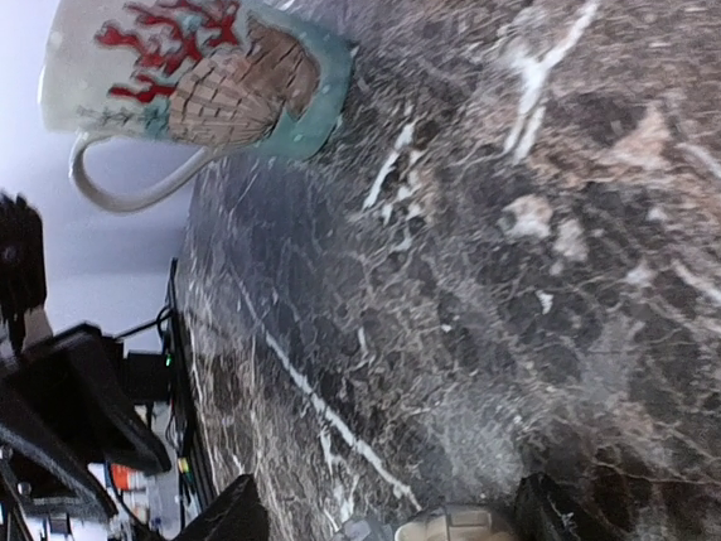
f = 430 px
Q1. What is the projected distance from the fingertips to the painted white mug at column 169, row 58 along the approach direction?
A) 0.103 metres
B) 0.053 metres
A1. A

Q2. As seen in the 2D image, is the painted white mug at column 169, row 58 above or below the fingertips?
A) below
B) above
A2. B

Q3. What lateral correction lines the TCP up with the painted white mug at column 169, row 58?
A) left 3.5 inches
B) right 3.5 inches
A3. A

